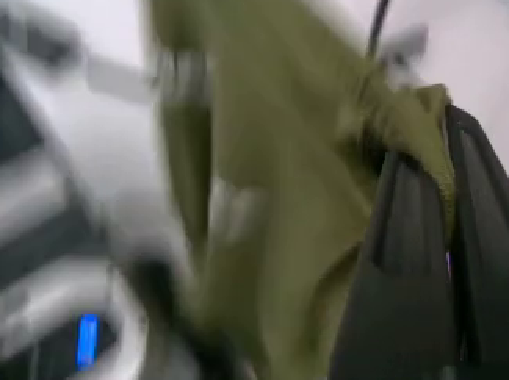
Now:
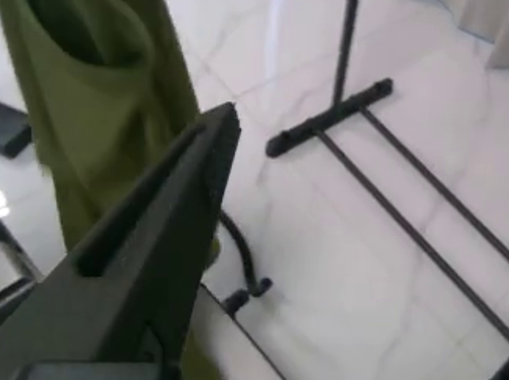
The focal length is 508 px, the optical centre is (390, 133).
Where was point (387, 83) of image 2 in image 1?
[423, 29]
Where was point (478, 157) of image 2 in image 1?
[505, 119]
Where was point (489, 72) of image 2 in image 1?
out of view
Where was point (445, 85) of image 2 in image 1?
[481, 43]
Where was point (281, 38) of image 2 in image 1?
out of view
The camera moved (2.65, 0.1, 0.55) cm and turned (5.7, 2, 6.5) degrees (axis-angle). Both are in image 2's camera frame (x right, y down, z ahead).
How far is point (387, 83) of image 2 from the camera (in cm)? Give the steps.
In image 1: (423, 29)
Lens distortion: small
Without the rotation = (423, 29) rotated by (-5.7, -2, -6.5) degrees = (396, 79)
Disparity in x = 396 − 387 = 9 px, too small to triangulate
Estimated depth ≈ 139.8 cm
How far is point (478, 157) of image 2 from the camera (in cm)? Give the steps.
In image 1: (505, 119)
Lens distortion: small
Without the rotation = (505, 119) rotated by (-5.7, -2, -6.5) degrees = (487, 158)
Disparity in x = 487 − 478 = 9 px, too small to triangulate
Estimated depth ≈ 136.3 cm
